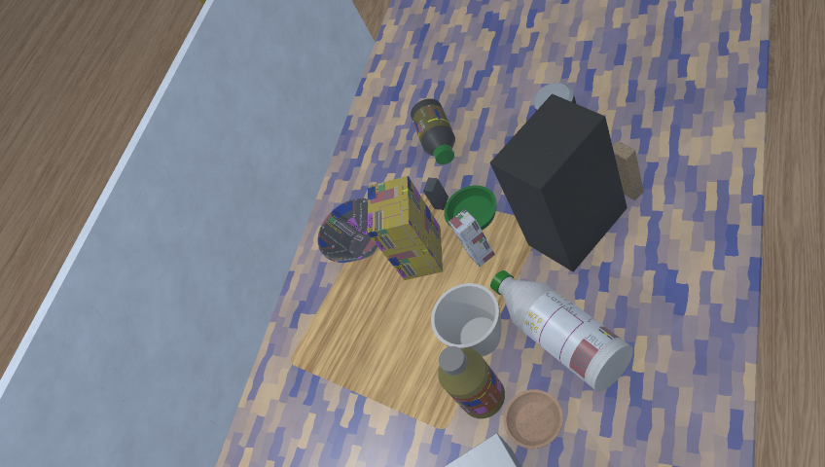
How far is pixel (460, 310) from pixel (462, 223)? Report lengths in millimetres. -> 115 millimeters
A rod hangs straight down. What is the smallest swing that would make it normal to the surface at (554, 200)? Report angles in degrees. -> 90 deg
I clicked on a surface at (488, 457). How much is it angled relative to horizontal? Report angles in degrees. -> 0 deg
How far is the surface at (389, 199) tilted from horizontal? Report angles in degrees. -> 0 deg
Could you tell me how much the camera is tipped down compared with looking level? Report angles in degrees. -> 51 deg
